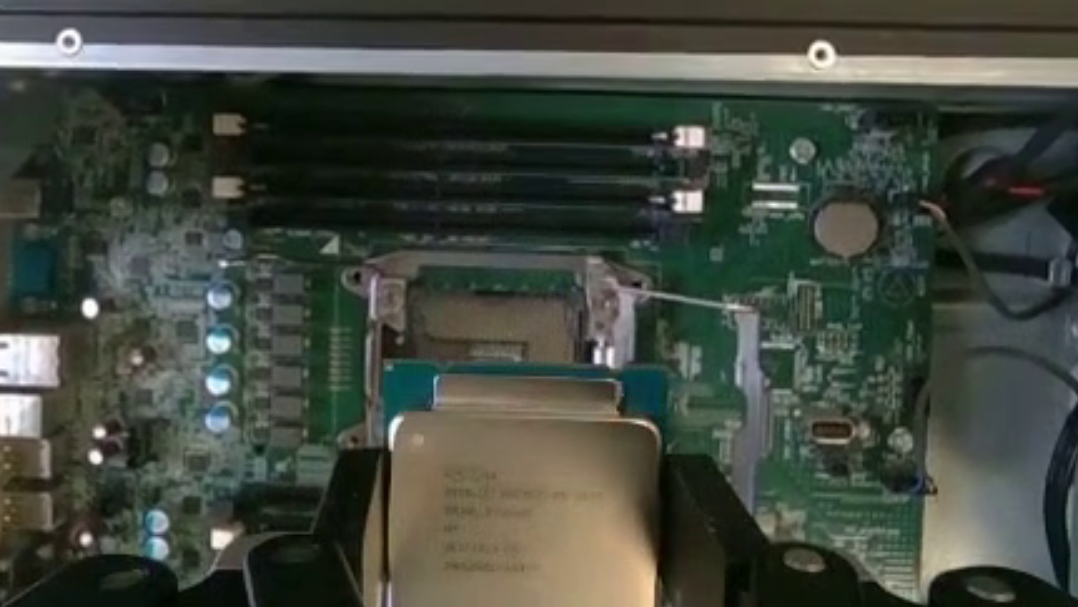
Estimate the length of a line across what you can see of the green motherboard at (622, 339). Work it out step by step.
True size ~ 28.8 cm
Opposite edges: (79, 326), (928, 347)
Size in the image = sqrt((928 - 79)**2 + (347 - 326)**2) = 849 px
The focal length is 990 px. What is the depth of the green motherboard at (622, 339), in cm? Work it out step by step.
Distance from the camera = focal length * true size / size in the image = 990 * 28.8 / 849 = 33.6 cm
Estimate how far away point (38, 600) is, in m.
0.09
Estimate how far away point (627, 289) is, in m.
0.31
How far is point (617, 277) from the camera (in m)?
0.33
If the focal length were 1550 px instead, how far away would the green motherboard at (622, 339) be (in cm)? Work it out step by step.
Distance from the camera = focal length * true size / size in the image = 1550 * 28.8 / 849 = 52.6 cm
